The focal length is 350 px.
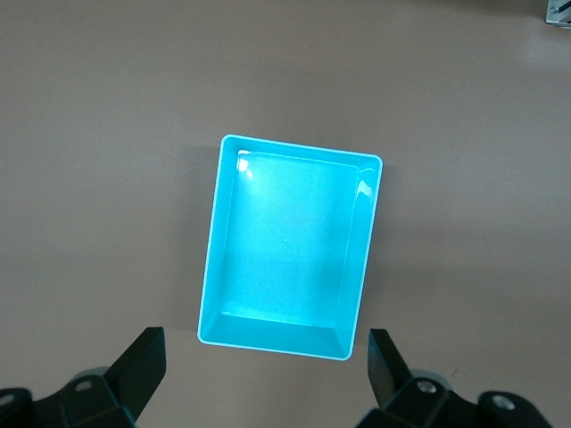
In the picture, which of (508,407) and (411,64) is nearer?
(508,407)

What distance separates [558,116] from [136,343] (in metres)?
0.770

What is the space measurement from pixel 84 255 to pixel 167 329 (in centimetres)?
19.9

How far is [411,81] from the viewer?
608mm

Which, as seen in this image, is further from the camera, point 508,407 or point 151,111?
point 151,111

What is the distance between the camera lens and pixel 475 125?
618 millimetres

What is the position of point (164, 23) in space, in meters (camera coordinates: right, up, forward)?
(-0.212, 0.333, 0.587)

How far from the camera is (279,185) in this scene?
0.615 metres

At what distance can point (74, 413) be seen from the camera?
9.5cm

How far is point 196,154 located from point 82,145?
0.653ft

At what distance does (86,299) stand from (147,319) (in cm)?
11.6

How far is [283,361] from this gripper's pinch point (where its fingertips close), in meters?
0.522

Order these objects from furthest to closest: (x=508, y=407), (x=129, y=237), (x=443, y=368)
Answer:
(x=443, y=368)
(x=129, y=237)
(x=508, y=407)

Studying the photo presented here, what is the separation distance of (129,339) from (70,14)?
0.575 meters

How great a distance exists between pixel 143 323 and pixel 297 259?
1.002ft

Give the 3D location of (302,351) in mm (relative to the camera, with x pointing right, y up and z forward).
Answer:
(23, -212, 545)

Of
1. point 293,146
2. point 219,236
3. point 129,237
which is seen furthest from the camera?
point 129,237

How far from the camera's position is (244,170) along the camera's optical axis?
0.611 meters

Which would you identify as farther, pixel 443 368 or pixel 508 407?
pixel 443 368

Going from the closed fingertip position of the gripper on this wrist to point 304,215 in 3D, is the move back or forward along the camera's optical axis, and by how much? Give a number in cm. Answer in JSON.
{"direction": "forward", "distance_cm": 45.7}

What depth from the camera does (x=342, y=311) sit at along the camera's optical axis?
61.2 centimetres

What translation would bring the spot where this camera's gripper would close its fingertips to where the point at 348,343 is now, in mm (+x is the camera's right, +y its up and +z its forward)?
(105, -137, 381)

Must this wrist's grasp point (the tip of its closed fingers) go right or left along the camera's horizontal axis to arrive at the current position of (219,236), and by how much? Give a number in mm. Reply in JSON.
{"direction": "left", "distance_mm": 104}

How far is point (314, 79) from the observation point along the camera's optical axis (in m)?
0.603

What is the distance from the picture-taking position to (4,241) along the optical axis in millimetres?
608

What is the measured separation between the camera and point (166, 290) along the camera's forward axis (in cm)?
62.6

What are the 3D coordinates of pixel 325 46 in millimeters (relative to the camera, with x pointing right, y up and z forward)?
(64, 298, 599)
